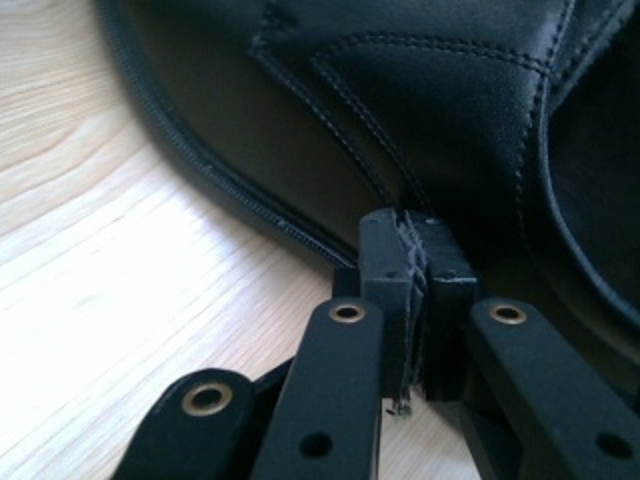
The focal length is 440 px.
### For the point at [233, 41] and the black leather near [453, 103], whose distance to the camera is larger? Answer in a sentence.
I think the point at [233, 41].

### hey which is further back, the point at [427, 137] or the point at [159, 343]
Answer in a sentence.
The more distant is the point at [159, 343].

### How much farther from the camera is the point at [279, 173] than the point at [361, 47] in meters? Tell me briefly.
0.037 m, approximately.

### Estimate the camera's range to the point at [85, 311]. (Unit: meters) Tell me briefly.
0.132 m from the camera.

